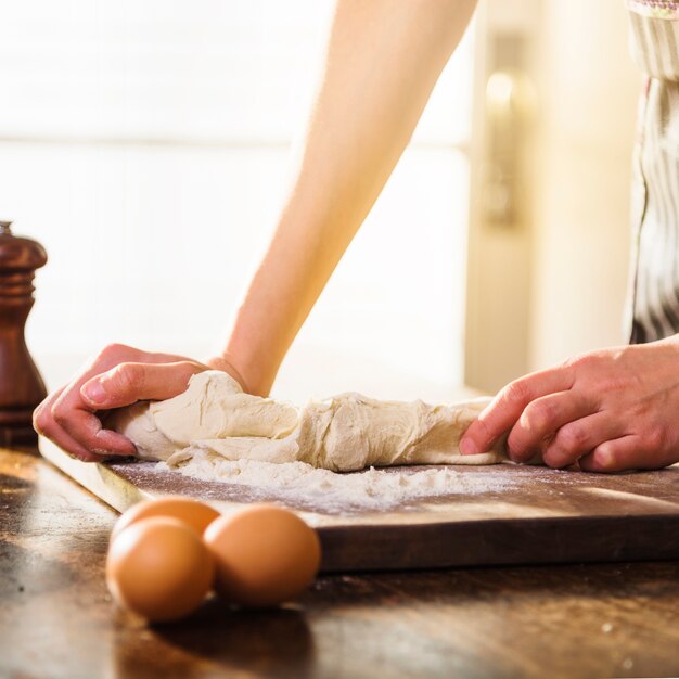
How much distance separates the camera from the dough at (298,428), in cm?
107.5 centimetres
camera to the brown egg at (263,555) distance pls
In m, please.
0.799 metres
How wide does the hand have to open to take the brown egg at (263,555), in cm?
4.9 centimetres
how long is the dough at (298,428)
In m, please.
0.259 metres
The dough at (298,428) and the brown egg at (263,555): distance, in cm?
28.0 centimetres
